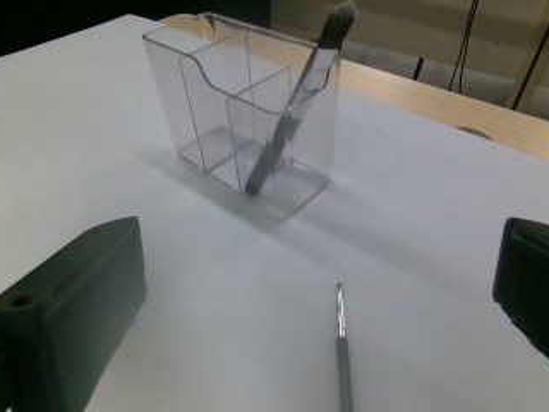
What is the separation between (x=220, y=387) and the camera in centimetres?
18.5

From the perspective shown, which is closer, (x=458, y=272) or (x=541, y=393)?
(x=541, y=393)

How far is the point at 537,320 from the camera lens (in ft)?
0.248

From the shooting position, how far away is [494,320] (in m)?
0.199

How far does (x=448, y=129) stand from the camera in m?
0.327

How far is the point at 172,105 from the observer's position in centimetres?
27.7

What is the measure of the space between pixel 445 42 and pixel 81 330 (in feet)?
5.109

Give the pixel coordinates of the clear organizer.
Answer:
(244, 112)

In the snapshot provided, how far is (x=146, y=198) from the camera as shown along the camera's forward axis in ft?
0.946

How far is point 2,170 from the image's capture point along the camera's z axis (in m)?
0.324

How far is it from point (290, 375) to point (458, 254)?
129 millimetres

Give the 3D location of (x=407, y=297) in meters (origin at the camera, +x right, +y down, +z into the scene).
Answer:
(0.077, 0.053, 0.212)

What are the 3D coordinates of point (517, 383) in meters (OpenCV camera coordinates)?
(0.117, 0.086, 0.175)

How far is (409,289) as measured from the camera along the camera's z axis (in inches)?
8.53

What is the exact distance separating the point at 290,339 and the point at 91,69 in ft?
1.378

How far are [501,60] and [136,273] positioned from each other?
60.07 inches

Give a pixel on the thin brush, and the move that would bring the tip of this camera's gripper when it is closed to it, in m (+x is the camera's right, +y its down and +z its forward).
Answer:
[343,349], offset (0.024, 0.068, 0.079)

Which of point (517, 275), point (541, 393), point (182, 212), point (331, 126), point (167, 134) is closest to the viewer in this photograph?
point (517, 275)

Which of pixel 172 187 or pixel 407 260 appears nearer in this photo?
pixel 407 260
